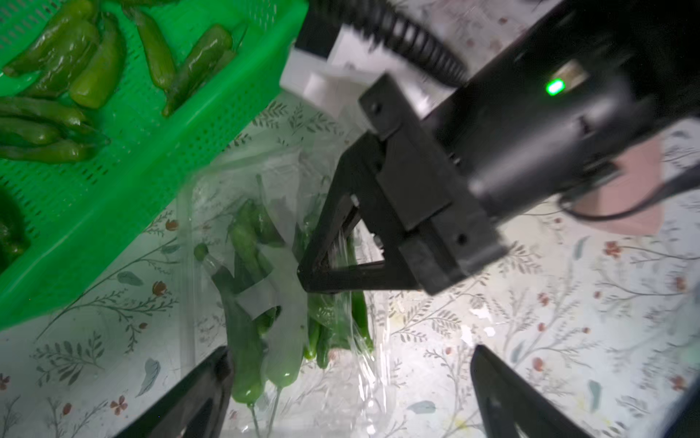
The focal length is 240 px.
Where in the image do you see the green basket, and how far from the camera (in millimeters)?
(113, 198), 136 millimeters

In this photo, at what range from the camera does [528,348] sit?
23.5 centimetres

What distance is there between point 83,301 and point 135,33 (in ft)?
0.816

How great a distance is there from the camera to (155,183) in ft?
0.598

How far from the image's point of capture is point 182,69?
0.231m

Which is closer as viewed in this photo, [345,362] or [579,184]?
[579,184]

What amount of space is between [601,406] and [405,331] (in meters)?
0.198

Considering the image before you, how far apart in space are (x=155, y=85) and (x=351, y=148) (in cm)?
24.1

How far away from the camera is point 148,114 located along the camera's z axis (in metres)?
0.238

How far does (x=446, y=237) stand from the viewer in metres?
0.079

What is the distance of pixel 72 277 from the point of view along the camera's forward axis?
0.183 m

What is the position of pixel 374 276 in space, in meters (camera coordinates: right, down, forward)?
(0.011, 0.024, 0.109)

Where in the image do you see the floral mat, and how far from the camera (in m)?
(568, 303), 0.246 m

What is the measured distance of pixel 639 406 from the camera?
0.234 m

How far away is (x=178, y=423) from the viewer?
0.219ft

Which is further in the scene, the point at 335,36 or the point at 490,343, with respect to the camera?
the point at 490,343

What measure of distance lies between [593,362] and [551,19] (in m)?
0.298

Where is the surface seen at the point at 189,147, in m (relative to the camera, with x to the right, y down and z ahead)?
(-0.121, -0.051, 0.186)

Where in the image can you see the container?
[212,204]

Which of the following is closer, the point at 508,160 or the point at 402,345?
the point at 508,160
